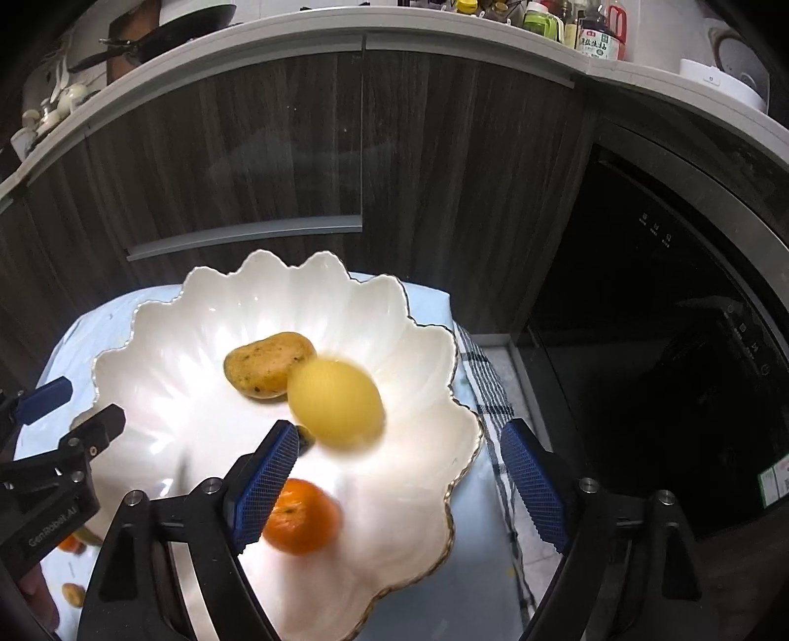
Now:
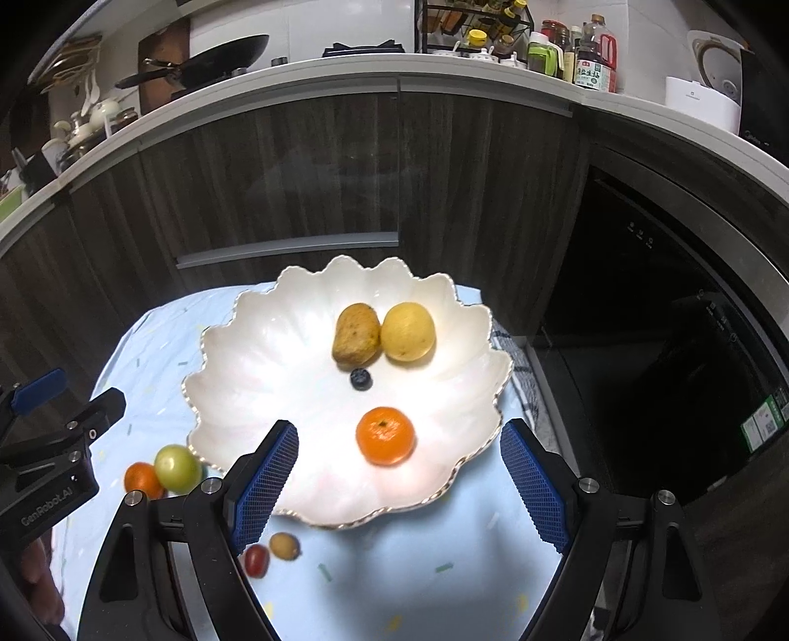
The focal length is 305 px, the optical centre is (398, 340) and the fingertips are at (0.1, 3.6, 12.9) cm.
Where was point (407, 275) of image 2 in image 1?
[342, 276]
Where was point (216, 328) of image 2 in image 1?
[110, 352]
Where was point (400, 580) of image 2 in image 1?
out of view
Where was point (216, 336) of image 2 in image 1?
[107, 362]
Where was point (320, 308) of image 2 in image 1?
[235, 320]
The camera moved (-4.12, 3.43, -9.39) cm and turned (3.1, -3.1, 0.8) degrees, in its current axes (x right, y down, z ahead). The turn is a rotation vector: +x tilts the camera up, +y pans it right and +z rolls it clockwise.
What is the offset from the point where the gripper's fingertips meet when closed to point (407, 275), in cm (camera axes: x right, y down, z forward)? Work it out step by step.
Match in image 1: (342, 276)
Lens distortion: small
Corrected for the turn = (342, 276) rotated by (-3.1, 3.1, -0.8) degrees = (359, 294)
Shift in x = 359 - 407 = -48 px
Pixels from centre = 359 - 398 = -39 px
Depth = (focal length * move right - pixels from centre * move ahead) / shift = (305 * (-4.12) - (-39) * (-9.39)) / (-48) = (-1256.6 - 366.21) / (-48) = -1622.81 / (-48) = 33.8 cm
Right of the camera = (x - centre x) * depth / focal length = (407 - 398) * 33.8 / 305 = 1.0 cm
Down from the camera = (y - centre y) * depth / focal length = (275 - 340) * 33.8 / 305 = -7.2 cm
Offset = (right, down, depth) - fingertips = (1.0, -7.2, 33.8) - (0.1, 3.6, 12.9) = (0.9, -10.8, 20.9) cm
Between the fingers? no
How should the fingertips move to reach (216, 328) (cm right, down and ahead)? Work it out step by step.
Match in image 1: (110, 352)
Lens distortion: too large to triangulate
Estimated depth: about 26.7 cm
Right of the camera: about -18.3 cm
Down from the camera: about -1.2 cm
Offset = (right, down, depth) - fingertips = (-18.3, -1.2, 26.7) - (0.1, 3.6, 12.9) = (-18.4, -4.8, 13.8) cm
Between the fingers? no
